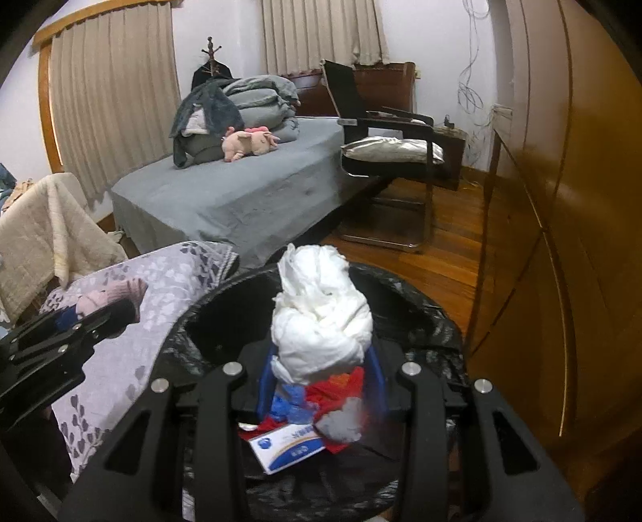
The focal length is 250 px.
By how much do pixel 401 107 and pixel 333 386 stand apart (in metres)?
2.23

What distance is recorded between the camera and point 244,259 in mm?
873

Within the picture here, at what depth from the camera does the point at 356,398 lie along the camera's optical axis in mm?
302

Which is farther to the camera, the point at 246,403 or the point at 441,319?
the point at 441,319

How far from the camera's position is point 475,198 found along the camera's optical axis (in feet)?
5.41

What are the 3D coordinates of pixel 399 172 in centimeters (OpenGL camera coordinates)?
(33.2, 39.0, -97.6)

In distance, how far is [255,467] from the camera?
23.1cm

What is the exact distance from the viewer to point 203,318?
0.29 meters

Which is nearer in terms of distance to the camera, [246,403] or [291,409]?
[246,403]

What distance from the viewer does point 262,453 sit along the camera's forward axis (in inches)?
9.24

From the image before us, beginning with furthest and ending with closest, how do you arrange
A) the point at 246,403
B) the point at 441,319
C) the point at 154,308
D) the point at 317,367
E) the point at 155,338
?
the point at 154,308
the point at 155,338
the point at 441,319
the point at 317,367
the point at 246,403

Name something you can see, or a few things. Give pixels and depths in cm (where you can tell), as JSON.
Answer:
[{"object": "crumpled white tissue wad", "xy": [321, 321], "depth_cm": 9.6}, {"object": "wooden wardrobe", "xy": [562, 200]}, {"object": "pink plush pig", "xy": [249, 142], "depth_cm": 113.5}, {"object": "white-and-blue box", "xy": [287, 448], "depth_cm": 24.8}, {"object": "beige blanket", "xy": [44, 232]}, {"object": "grey bed", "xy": [241, 188], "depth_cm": 82.3}]

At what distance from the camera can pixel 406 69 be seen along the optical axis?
1555mm

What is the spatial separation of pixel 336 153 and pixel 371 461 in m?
1.25

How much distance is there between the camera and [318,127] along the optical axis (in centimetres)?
167.9

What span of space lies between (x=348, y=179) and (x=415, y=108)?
4.179 feet

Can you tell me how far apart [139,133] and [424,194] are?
279.6 centimetres

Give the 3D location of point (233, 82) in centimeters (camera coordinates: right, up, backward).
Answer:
(-57.3, 117.3, -119.7)
